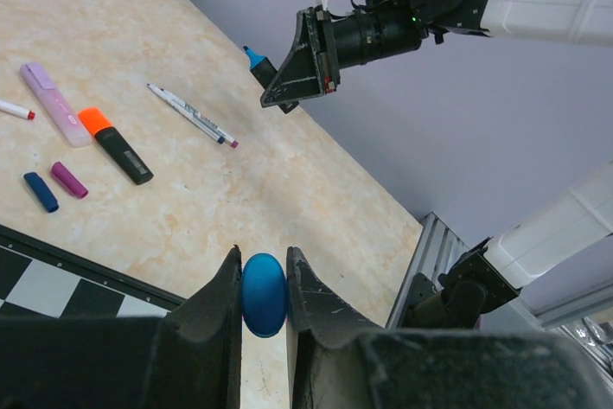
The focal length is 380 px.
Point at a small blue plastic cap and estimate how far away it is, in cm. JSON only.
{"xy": [263, 276], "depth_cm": 11.7}
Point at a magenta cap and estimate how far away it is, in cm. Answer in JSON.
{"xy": [61, 175], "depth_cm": 35.9}
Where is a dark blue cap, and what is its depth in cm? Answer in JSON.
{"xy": [39, 188], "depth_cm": 33.9}
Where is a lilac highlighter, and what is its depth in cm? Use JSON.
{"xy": [39, 81], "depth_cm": 40.6}
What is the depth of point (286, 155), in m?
0.610
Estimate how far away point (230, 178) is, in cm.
50.4
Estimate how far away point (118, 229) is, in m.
0.368
